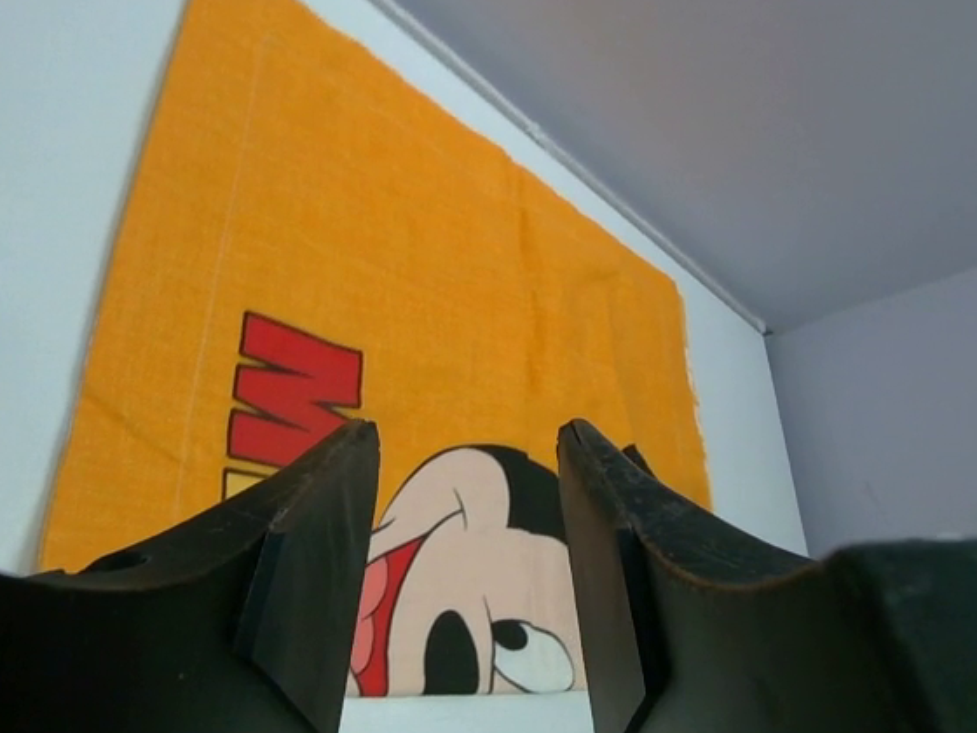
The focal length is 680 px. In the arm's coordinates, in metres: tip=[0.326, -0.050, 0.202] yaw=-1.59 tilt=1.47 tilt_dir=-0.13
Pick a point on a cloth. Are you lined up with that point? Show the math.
Cloth: at (334, 257)
Going straight down, the gripper lands at: (124, 568)
Offset right in the picture ≈ 0.068 m
Offset up in the picture ≈ 0.187 m
Picture right, in the arm's axes = (cos(yaw), sin(yaw)) = (cos(-1.59), sin(-1.59)) = (-0.019, -1.000)
Picture up, in the arm's axes = (-sin(yaw), cos(yaw)) = (1.000, -0.019)
Move = offset right * picture right + offset up * picture up = 0.068 * (-0.019, -1.000) + 0.187 * (1.000, -0.019) = (0.186, -0.072) m
Target = tip + move = (0.326, -0.050) + (0.186, -0.072) = (0.512, -0.122) m
Distance to move = sqrt(0.186^2 + (-0.072)^2) = 0.199 m
Lined up (within 0.02 m)? 0.199 >= 0.02, so no
